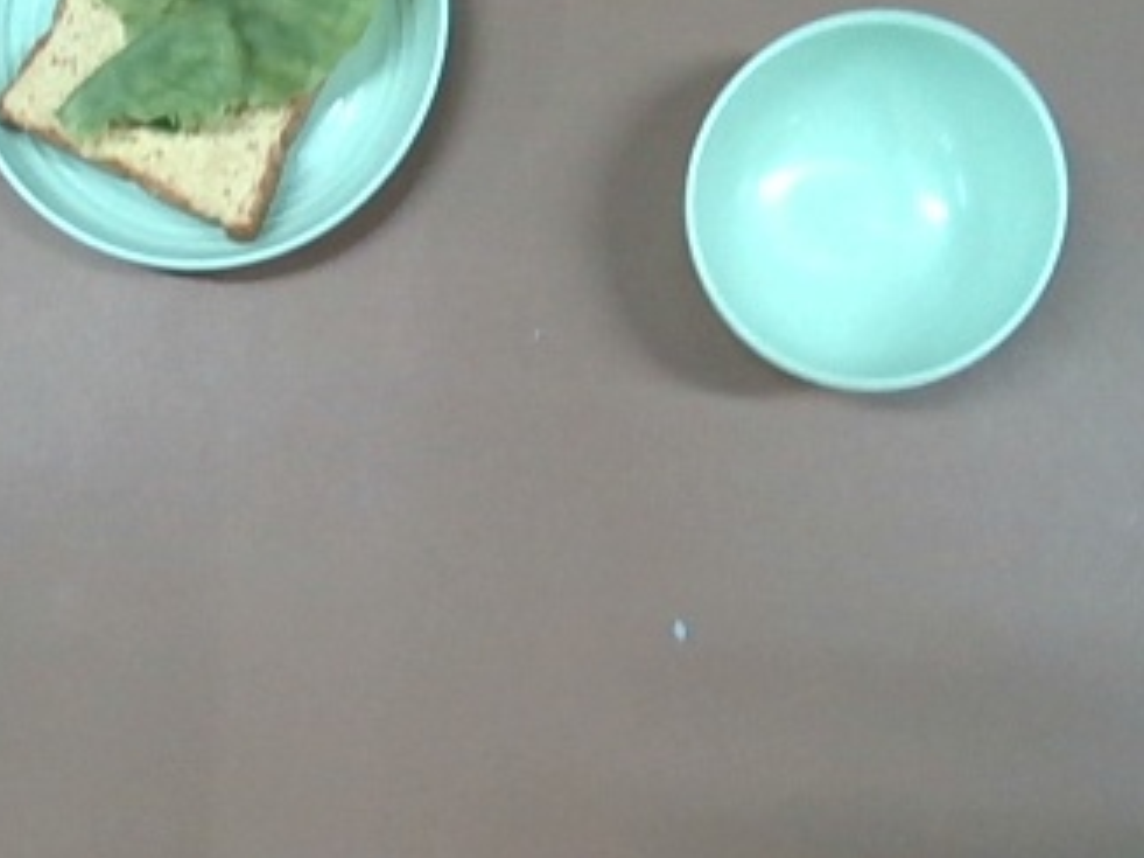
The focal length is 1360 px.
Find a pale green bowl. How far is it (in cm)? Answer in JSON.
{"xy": [876, 176], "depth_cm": 52.6}
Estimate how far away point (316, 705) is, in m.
0.57
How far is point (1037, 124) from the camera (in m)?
0.49
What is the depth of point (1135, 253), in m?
0.53
